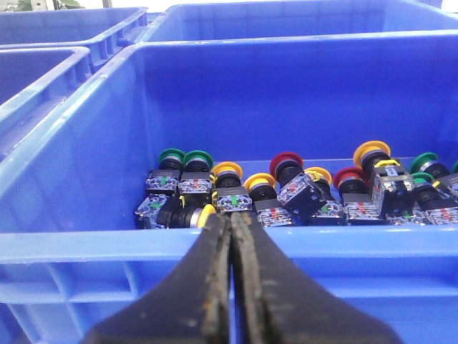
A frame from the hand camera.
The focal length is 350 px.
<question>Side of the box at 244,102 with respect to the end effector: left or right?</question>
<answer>Right</answer>
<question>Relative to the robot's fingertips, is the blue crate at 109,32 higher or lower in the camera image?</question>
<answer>Higher</answer>
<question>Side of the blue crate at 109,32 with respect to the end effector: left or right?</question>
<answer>Left</answer>
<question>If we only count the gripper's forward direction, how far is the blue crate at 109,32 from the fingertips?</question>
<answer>15.9 inches</answer>
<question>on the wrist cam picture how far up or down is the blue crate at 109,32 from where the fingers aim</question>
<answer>Up: 2.4 inches</answer>
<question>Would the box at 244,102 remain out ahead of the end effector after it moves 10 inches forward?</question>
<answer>Yes</answer>
